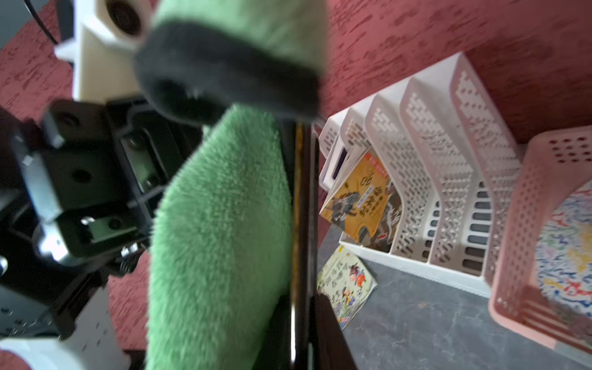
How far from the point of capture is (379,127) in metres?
0.474

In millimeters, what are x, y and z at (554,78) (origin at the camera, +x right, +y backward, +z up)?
(413, -347, 158)

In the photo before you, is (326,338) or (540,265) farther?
(540,265)

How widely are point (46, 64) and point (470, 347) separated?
1.037 meters

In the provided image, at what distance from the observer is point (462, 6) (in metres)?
0.333

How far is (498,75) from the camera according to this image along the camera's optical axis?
1.274ft

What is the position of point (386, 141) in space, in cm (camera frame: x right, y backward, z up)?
(19.2, -47.5, 8.6)

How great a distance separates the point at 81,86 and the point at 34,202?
6.5 cm

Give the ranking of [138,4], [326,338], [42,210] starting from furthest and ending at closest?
1. [138,4]
2. [42,210]
3. [326,338]

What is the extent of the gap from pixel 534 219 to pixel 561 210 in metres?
0.036

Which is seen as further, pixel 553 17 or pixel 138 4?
pixel 553 17

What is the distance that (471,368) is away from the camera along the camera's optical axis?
1.169ft

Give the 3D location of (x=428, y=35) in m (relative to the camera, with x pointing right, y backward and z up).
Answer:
(0.238, -0.395, 0.250)

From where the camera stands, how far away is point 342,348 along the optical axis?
2.67 inches

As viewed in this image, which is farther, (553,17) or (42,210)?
(553,17)

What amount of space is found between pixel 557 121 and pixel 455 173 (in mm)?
182

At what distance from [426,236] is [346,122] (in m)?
0.309

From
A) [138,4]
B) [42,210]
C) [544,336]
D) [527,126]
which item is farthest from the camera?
[527,126]

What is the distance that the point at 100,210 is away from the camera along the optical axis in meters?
0.112

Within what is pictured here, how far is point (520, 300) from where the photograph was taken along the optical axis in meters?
0.340

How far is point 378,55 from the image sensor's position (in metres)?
0.490

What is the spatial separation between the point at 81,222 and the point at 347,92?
66.1 cm

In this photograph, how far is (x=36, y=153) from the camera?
9.8 centimetres
